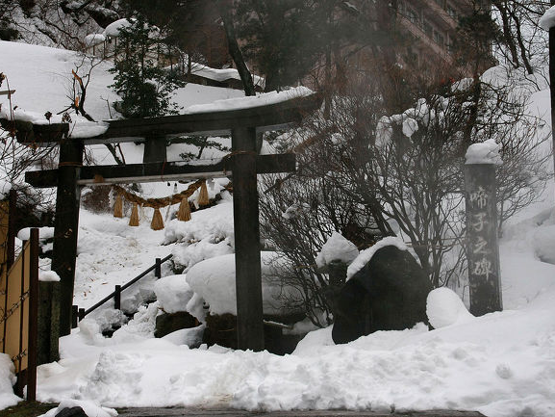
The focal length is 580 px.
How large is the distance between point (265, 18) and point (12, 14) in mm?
26770

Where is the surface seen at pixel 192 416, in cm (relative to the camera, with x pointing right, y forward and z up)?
(-78, 530, -191)

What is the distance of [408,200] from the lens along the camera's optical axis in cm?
912

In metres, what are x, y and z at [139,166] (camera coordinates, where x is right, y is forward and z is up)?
(-2.40, 10.06, 0.74)

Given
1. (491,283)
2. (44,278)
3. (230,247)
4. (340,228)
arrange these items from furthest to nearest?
(230,247), (340,228), (44,278), (491,283)

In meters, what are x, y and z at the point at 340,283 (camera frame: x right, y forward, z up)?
(1.00, 9.29, -1.20)

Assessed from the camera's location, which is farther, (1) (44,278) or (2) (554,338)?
(1) (44,278)

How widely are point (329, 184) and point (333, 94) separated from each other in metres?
1.55

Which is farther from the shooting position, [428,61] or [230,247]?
[230,247]

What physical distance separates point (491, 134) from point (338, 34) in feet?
40.8

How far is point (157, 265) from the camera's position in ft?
60.6

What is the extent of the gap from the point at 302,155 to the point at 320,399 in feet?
19.4

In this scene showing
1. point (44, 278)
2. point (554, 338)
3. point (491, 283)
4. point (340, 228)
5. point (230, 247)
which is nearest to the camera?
point (554, 338)

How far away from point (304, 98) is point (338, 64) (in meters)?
2.57

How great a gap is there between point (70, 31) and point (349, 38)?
26705 mm

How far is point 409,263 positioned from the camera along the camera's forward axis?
26.3ft

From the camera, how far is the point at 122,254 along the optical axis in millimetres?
21669

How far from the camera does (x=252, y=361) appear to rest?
6.34 m

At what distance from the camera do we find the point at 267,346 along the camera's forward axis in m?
11.2

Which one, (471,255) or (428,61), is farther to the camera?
(428,61)

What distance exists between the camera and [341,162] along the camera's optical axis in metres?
9.28

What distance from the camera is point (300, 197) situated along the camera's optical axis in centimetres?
1080

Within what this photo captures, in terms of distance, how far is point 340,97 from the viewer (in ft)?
31.2
